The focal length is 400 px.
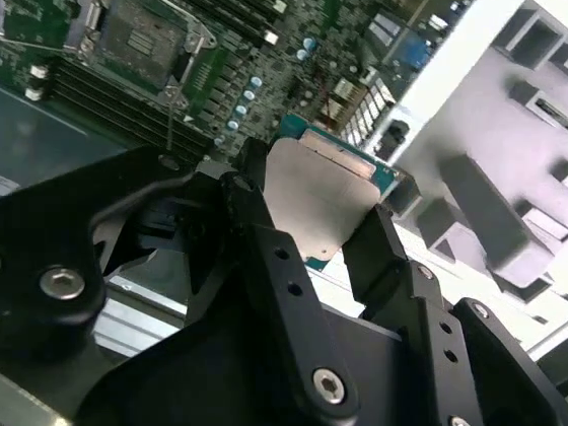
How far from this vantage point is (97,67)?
12.64 inches

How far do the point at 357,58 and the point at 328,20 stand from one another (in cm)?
3.6

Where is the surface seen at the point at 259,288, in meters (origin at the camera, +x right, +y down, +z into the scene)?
(-0.005, 0.015, 0.079)

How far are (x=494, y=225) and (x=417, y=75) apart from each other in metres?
0.15

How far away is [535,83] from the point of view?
12.60 inches

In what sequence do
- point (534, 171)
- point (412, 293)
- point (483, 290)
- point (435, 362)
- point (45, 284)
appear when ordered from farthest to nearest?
1. point (483, 290)
2. point (534, 171)
3. point (412, 293)
4. point (435, 362)
5. point (45, 284)

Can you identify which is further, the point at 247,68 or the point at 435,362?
the point at 247,68

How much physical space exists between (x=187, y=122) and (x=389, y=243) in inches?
10.10

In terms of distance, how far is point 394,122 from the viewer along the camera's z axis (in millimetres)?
179

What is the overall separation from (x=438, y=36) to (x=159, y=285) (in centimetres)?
20.9

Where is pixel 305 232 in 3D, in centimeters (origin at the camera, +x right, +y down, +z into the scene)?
(0.8, 0.8, 15.5)

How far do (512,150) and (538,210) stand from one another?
0.207ft

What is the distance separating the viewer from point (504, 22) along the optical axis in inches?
6.11

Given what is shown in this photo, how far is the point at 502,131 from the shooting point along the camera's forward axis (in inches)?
13.46

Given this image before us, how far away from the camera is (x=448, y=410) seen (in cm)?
7.1

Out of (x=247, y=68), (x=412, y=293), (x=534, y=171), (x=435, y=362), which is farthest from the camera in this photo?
(x=534, y=171)

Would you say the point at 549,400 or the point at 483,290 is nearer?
the point at 549,400

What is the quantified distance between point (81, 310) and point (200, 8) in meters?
0.29

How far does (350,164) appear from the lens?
0.14 metres

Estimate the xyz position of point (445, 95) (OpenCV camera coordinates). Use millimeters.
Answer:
(70, -51, 172)

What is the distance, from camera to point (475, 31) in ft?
0.52

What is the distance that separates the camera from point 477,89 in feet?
1.07

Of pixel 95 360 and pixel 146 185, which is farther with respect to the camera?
pixel 146 185
